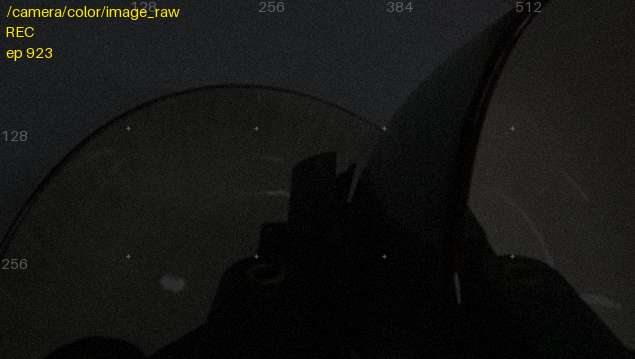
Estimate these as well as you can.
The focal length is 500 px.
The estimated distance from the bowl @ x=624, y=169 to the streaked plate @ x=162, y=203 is 159 millimeters.
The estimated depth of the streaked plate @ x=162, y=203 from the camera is 161 millimeters.
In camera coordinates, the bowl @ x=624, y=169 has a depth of 174 millimeters.
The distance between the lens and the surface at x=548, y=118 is 170 millimeters.
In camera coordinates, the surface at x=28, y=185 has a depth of 152 millimeters.
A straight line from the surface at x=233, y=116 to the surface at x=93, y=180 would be 55 millimeters long.
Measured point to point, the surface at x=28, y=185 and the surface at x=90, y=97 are 41 millimeters apart.
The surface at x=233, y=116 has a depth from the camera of 176 millimeters.
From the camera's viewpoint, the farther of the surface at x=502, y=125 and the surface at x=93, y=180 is the surface at x=502, y=125.
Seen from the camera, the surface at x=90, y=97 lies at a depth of 177 millimeters.
